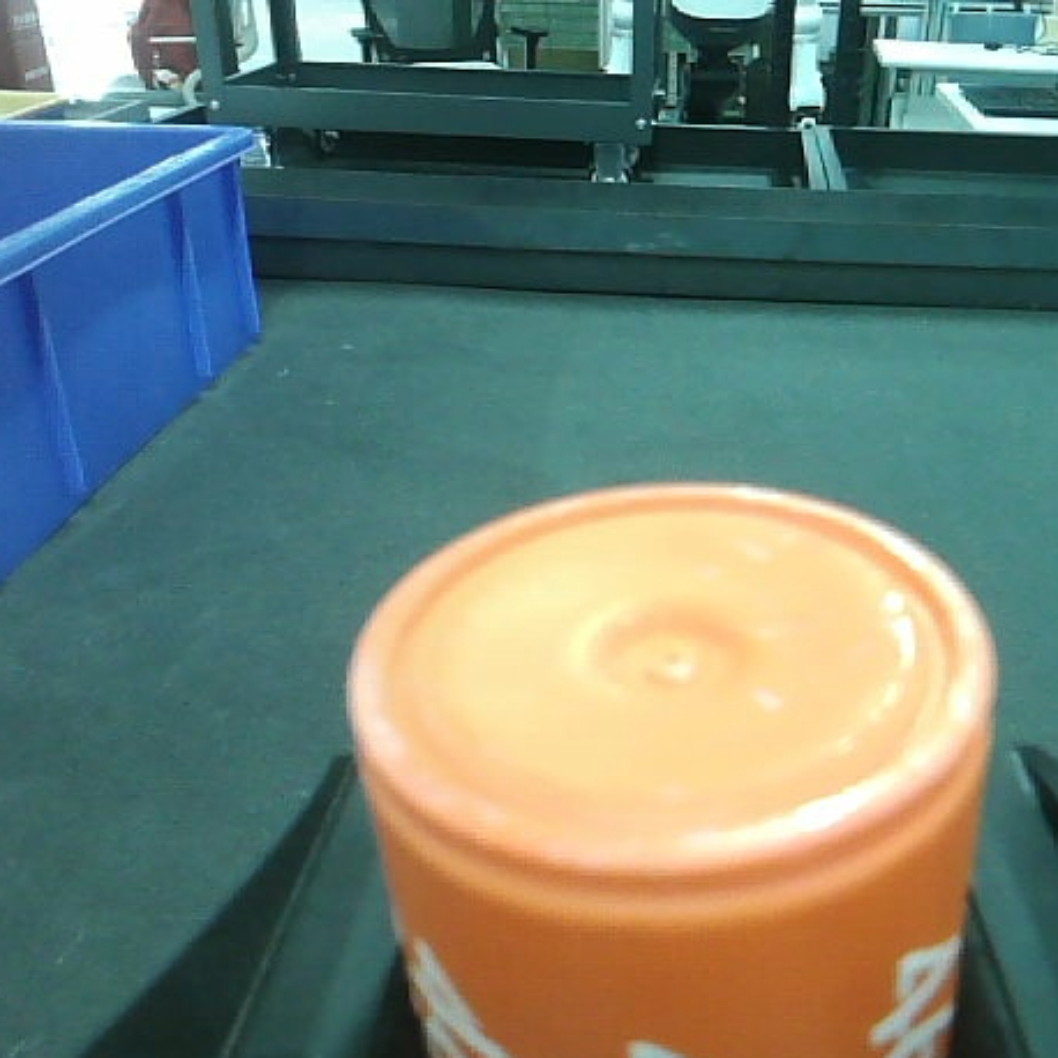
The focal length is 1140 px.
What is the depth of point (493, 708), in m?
0.080
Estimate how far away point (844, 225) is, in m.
1.048
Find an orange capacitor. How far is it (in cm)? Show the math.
Position in the image: (675, 694)
Edge pixels: (368, 795), (982, 795)
Size in the image = 982 - 368 = 614 px
Physical size ≈ 4.1 cm
Depth = focal length × physical size / size in the image = 1140 × 4.1 / 614 = 7.6 cm
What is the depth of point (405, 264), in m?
1.103
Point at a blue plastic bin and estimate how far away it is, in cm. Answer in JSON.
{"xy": [61, 324], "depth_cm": 67.7}
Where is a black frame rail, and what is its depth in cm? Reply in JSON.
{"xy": [858, 218], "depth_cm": 109.1}
